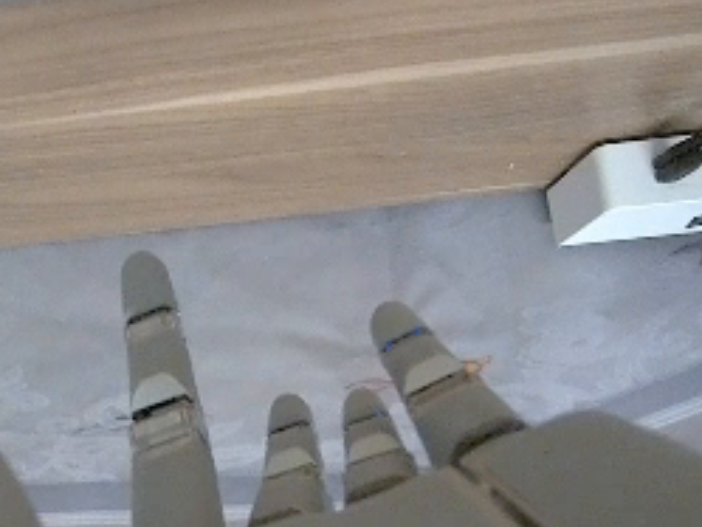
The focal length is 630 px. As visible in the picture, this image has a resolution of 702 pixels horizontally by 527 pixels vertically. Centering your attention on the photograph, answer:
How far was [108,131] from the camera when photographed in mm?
354

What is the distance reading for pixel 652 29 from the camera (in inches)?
15.25

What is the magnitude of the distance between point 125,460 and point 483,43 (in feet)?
1.071

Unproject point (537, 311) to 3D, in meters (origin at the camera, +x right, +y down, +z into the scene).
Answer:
(0.135, 0.038, 0.542)

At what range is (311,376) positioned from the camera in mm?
485

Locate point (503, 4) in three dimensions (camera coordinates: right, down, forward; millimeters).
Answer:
(63, -107, 338)

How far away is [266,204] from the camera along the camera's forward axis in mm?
490

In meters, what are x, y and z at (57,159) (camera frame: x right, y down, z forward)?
(-0.181, -0.062, 0.369)

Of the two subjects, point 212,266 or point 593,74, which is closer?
point 593,74

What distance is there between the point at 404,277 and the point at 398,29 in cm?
22.7

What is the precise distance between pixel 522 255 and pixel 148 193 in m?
0.299

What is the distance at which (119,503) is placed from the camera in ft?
1.351

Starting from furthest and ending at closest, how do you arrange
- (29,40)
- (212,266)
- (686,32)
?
(212,266), (686,32), (29,40)

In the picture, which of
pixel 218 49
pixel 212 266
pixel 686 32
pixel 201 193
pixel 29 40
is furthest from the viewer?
pixel 212 266

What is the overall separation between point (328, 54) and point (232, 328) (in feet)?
0.711

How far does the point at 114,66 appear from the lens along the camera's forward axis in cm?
30.6

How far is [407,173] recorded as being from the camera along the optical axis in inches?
19.14

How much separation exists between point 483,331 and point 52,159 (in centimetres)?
34.3

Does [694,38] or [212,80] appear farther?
[694,38]

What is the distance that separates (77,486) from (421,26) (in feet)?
1.126

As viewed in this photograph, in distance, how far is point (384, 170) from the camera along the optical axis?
0.475 meters

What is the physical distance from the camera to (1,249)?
466 mm
